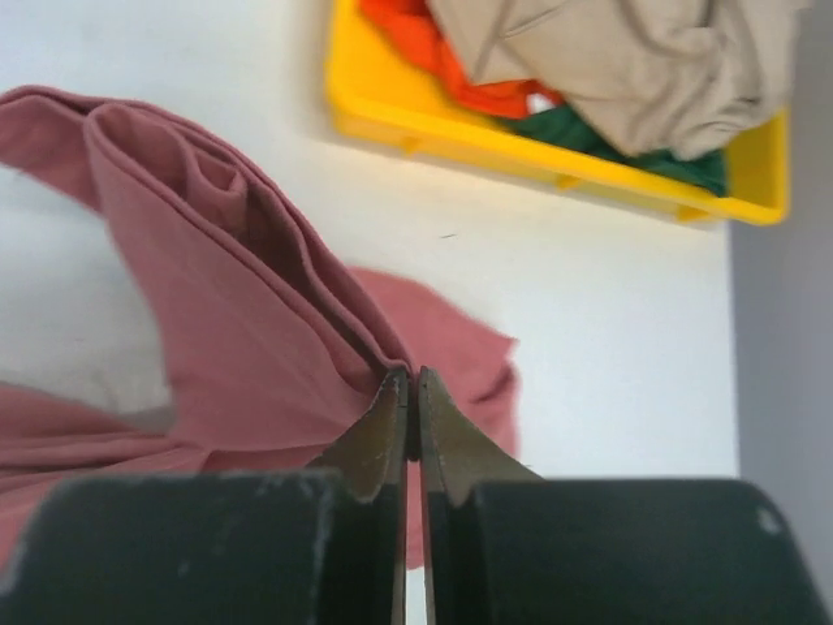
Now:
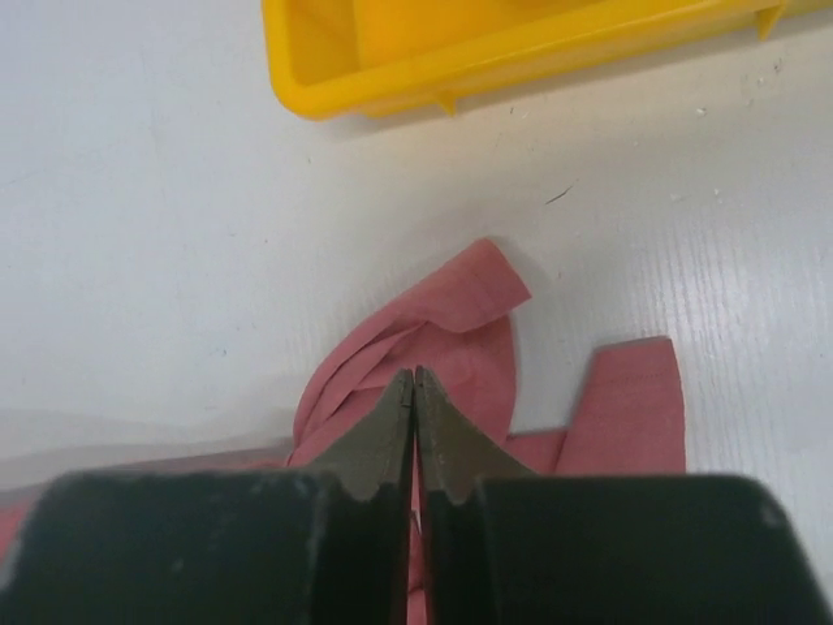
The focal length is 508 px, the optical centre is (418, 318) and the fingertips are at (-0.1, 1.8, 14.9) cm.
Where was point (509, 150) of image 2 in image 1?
[426, 195]
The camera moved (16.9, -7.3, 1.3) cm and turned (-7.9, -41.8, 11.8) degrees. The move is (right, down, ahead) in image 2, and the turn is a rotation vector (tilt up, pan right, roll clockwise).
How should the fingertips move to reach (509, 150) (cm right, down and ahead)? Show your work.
Match in image 1: (426, 195)
Lens distortion: small
With the camera's turn undone = (426, 195) rotated by (7.9, 41.8, -11.8) degrees = (845, 10)
Disparity in x = 845 - 509 = 336 px
Pixels from centre = 845 - 418 = 427 px
Depth = (focal length * move right - pixels from centre * move ahead) / disparity = (508 * 16.9 - 427 * 1.3) / 336 = (8585.2 - 555.1) / 336 = 8030.1 / 336 = 23.9 cm
Right of the camera = (x - centre x) * depth / focal length = (509 - 418) * 23.9 / 508 = 4.3 cm
Down from the camera = (y - centre y) * depth / focal length = (150 - 318) * 23.9 / 508 = -7.9 cm
Offset = (right, down, depth) - fingertips = (4.3, -7.9, 23.9) - (-0.1, 1.8, 14.9) = (4.4, -9.7, 9.0) cm
Would closing now pinch that exact spot? no
